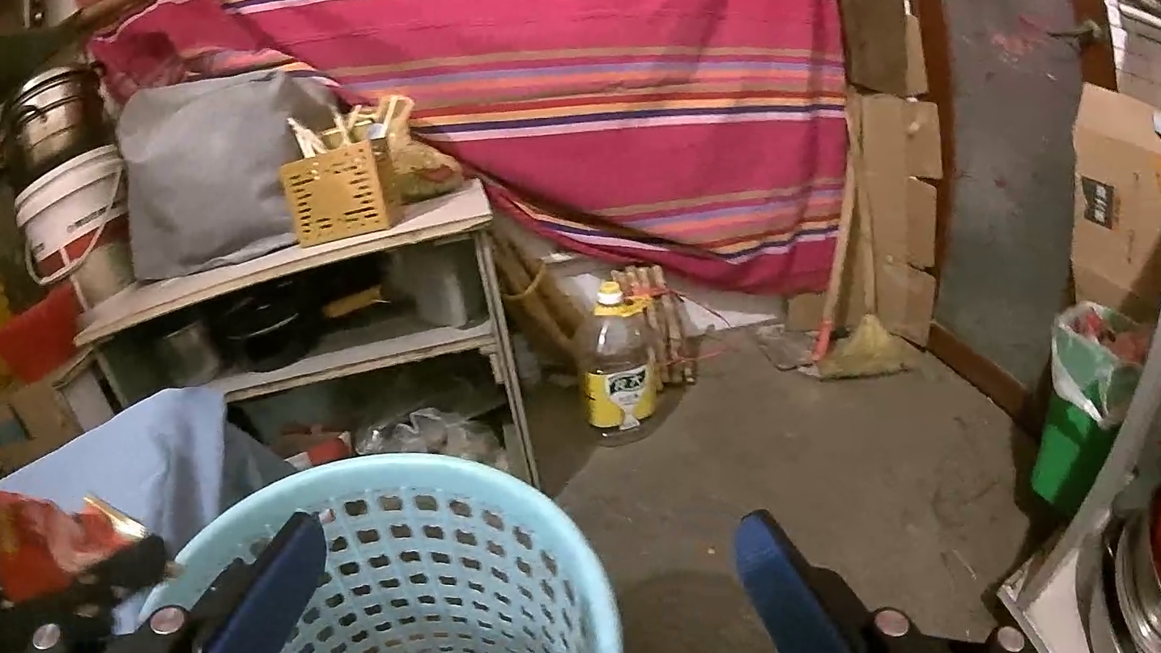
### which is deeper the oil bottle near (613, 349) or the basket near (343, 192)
the oil bottle

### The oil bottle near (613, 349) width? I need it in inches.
6 inches

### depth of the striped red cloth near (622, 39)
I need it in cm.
84 centimeters

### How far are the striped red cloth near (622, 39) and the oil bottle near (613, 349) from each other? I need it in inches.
26 inches

